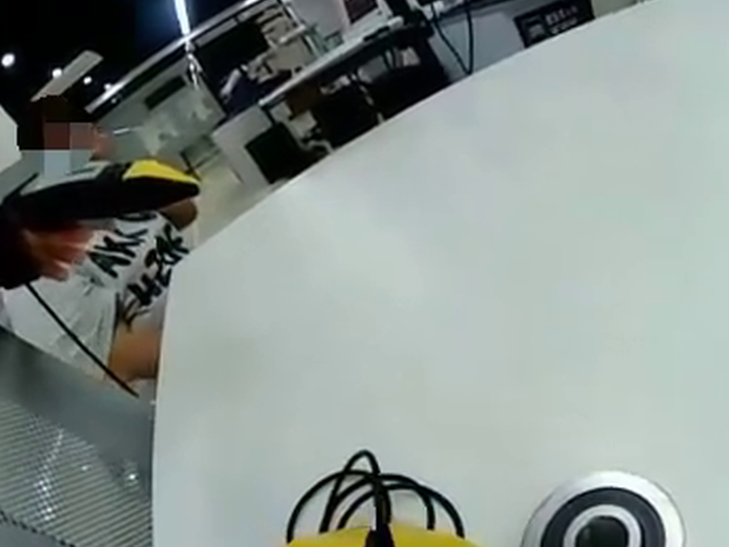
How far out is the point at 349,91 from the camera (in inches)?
132.98

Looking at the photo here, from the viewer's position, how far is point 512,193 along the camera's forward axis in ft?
0.869

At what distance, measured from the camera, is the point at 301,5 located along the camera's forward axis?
4457 millimetres

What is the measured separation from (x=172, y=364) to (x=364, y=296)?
168 millimetres

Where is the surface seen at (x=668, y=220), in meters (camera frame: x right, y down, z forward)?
(0.145, -0.029, 0.177)

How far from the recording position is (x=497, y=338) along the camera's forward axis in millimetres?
177

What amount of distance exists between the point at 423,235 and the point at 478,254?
0.169 ft

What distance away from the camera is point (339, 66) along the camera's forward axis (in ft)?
2.210

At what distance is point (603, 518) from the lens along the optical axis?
8.2 cm

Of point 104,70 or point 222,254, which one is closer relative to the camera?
point 222,254

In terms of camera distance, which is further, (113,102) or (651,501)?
(113,102)

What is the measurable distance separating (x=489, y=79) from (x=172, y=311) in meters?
0.469

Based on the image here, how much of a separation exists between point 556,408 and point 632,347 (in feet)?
0.122

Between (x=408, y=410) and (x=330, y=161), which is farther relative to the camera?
(x=330, y=161)

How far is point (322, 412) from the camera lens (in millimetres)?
193

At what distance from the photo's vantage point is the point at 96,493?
20.2cm

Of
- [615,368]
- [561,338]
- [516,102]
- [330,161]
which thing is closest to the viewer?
[615,368]

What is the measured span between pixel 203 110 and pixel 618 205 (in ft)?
17.399

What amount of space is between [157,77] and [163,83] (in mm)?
126

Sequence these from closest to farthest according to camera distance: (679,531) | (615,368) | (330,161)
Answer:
(679,531) < (615,368) < (330,161)

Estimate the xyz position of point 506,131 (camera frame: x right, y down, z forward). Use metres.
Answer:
(0.119, -0.121, 0.352)

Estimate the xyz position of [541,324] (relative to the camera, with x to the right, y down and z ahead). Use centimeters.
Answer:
(7.2, 2.0, 17.1)

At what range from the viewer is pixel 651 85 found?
305 mm
